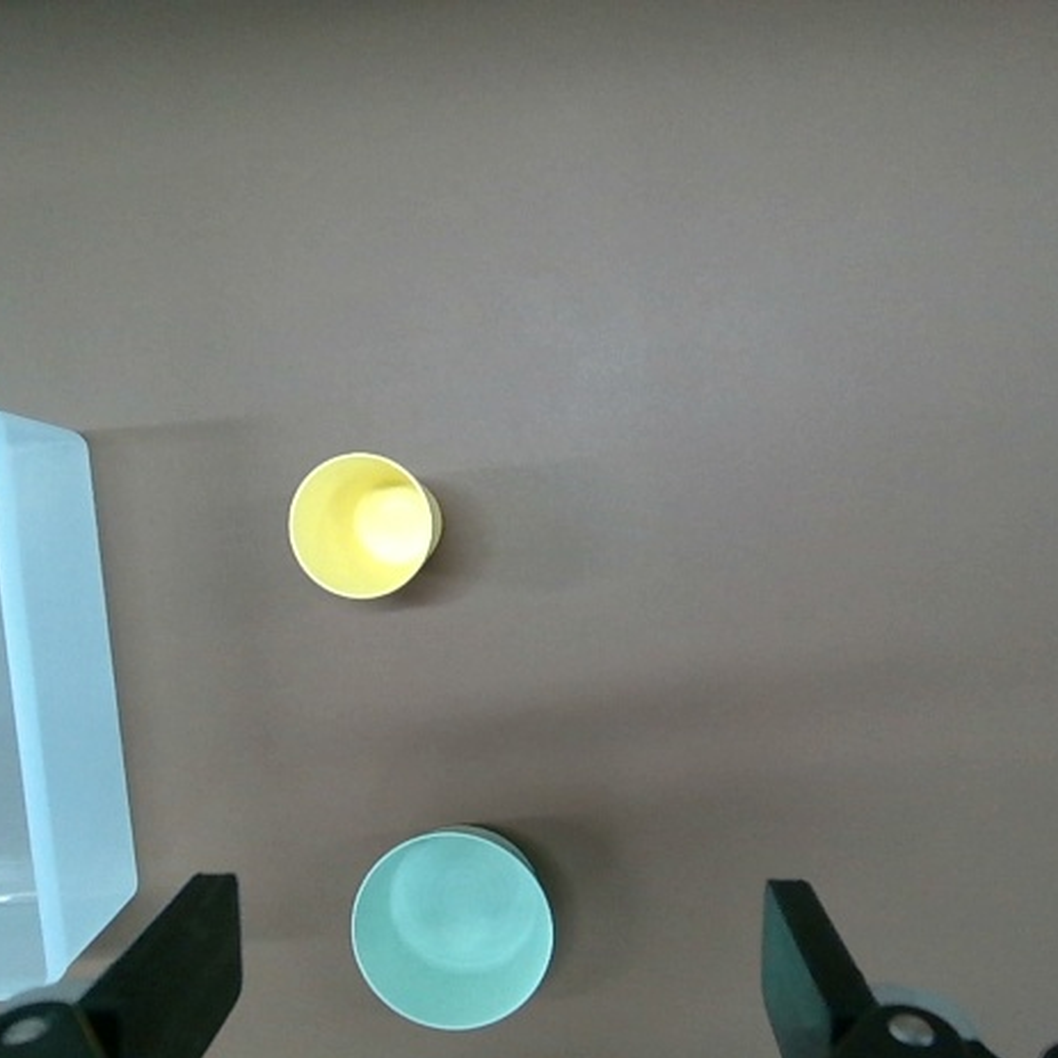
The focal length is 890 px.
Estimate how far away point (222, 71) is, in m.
0.519
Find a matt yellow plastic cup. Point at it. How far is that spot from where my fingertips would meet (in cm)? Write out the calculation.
Where the fingertips would meet: at (506, 893), depth ≈ 16.4 cm
Matt yellow plastic cup: at (364, 524), depth ≈ 53.4 cm
Ahead = object depth - fingertip depth = 53.4 - 16.4 = 37.0 cm
Right of the fingertips ≈ -10.9 cm
Down from the fingertips ≈ -8.3 cm
Total distance = √(ahead² + right² + down²) = √(37.0² + (-10.9)² + (-8.3)²) = 39.5 cm
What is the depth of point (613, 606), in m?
0.542
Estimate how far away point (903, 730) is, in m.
0.539
